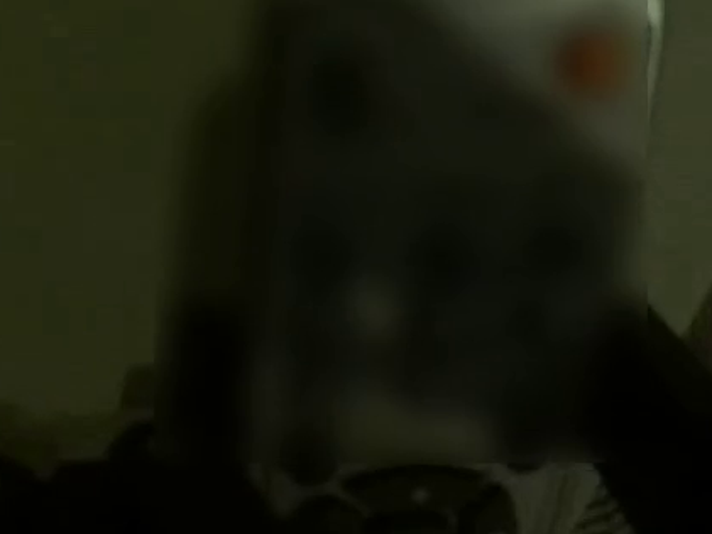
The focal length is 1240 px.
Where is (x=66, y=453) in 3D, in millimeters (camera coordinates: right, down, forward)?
(-54, 35, 227)

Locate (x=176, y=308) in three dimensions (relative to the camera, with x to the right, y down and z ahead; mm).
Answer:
(-30, 7, 203)

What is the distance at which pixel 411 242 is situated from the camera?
0.494 ft

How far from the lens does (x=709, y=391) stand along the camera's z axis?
0.14 metres

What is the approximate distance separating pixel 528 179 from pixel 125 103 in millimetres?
62

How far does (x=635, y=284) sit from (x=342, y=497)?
4.5 cm

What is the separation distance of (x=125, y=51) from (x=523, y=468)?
0.08m

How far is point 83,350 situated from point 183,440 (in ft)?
0.30

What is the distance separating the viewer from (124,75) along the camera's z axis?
0.573 ft

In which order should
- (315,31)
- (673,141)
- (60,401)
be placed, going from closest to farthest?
(315,31) < (673,141) < (60,401)

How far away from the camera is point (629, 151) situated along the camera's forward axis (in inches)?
5.97

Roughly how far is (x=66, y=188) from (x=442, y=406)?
0.07 metres

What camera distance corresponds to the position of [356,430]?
0.16 m

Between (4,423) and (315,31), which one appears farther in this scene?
(4,423)

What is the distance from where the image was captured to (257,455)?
157mm

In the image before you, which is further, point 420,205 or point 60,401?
point 60,401

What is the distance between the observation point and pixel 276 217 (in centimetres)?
14.6

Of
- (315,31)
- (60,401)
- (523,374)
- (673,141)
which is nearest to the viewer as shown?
(315,31)

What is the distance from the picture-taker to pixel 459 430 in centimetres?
16.2

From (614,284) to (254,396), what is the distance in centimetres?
4.6

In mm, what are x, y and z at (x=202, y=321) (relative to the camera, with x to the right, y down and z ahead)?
(-19, 7, 153)

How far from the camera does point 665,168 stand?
0.607ft

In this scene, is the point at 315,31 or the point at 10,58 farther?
the point at 10,58
